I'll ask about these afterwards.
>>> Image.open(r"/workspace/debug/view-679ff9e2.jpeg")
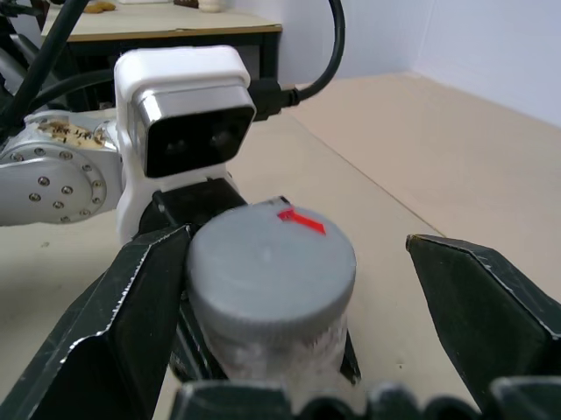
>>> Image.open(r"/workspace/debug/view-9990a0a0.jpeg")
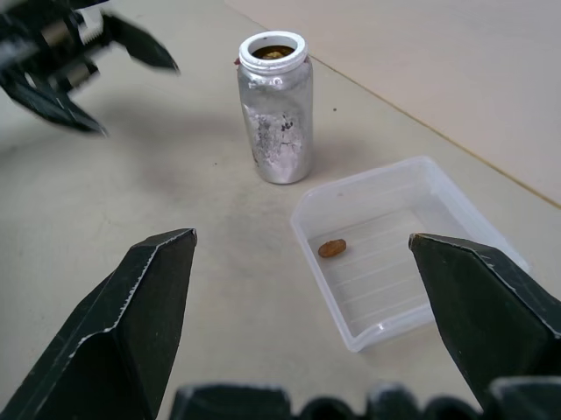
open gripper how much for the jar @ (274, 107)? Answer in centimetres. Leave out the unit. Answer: 4.9
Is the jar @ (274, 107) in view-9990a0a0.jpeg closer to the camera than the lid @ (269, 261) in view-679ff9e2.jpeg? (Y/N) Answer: N
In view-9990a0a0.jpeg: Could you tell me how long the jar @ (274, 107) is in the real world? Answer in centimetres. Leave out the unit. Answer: 11.1
